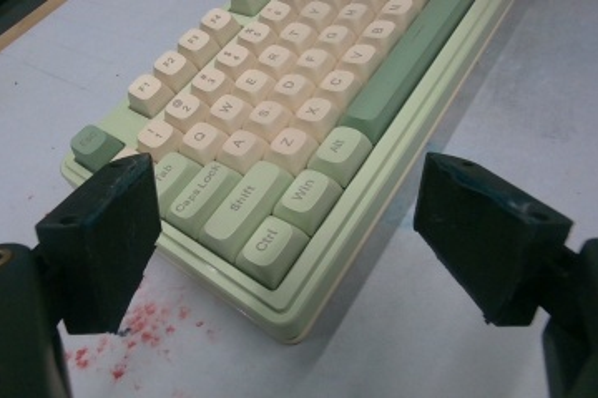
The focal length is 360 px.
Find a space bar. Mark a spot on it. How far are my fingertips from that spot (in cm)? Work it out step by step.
Where the fingertips would meet: pixel (285, 183), depth ≈ 10.8 cm
Space bar: pixel (372, 110), depth ≈ 14.5 cm
Forward = object depth - fingertip depth = 14.5 - 10.8 = 3.7 cm
Right of the fingertips ≈ 3.7 cm
Down from the fingertips ≈ -3.1 cm
Straight-line distance = √(forward² + right² + down²) = √(3.7² + 3.7² + (-3.1)²) = 6.1 cm
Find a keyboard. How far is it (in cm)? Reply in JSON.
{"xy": [279, 115], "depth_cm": 15.5}
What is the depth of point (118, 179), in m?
0.088
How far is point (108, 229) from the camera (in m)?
0.079
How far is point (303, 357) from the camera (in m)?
0.128
